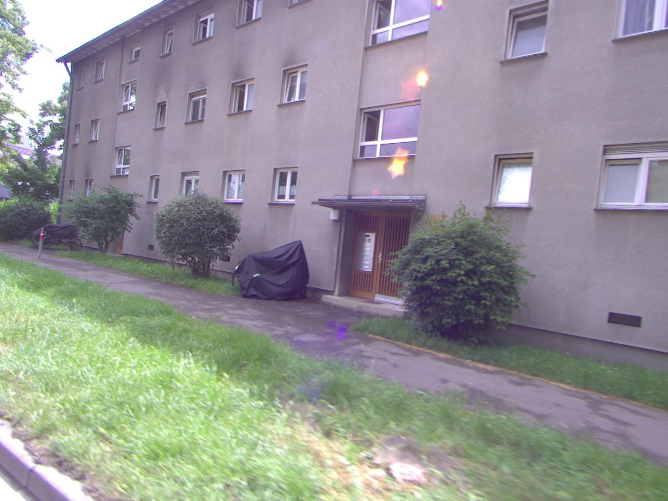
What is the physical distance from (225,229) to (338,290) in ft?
11.2

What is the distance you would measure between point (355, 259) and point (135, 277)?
19.4ft

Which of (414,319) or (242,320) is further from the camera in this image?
(414,319)

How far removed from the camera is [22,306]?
18.5ft

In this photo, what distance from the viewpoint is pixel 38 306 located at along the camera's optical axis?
5946 mm

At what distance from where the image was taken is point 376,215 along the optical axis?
33.8 ft

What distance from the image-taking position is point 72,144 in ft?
72.4

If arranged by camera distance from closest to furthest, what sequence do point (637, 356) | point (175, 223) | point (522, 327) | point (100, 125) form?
point (637, 356) → point (522, 327) → point (175, 223) → point (100, 125)

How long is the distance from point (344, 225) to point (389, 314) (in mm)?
2597

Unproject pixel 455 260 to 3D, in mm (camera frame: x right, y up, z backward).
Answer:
(1771, -138, -5939)

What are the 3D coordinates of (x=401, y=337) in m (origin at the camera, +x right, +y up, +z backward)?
(1.09, -1.35, -6.61)

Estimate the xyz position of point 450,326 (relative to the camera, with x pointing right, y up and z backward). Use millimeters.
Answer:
(1859, -1163, -6469)

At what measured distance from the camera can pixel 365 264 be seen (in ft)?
34.0

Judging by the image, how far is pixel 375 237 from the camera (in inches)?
400

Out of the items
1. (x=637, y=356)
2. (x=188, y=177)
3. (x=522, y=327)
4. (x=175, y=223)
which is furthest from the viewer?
(x=188, y=177)

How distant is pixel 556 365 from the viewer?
18.2 ft

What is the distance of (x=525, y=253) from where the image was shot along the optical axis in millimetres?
7520

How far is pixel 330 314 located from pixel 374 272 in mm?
2106

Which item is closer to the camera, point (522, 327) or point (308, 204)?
point (522, 327)

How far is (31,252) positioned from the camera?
16087 mm

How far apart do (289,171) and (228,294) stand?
13.3 ft

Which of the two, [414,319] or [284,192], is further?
[284,192]

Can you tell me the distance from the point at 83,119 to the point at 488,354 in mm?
22802
